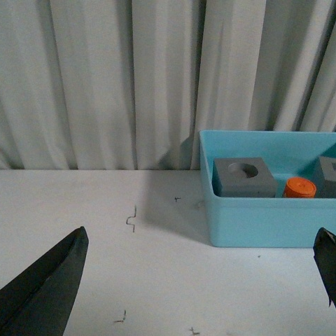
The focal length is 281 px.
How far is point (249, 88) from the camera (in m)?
0.531
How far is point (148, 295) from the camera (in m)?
0.371
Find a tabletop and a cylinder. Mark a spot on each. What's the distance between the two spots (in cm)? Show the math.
Tabletop: at (132, 219), depth ≈ 50.0 cm
Cylinder: at (300, 187), depth ≈ 45.9 cm
Gap in the image plane ≈ 28.8 cm
Depth gap = 50.0 − 45.9 = 4.1 cm
Distance = √(gap in the image plane² + depth gap²) = √(28.8² + 4.1²) = 29.1 cm
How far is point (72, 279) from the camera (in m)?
0.087
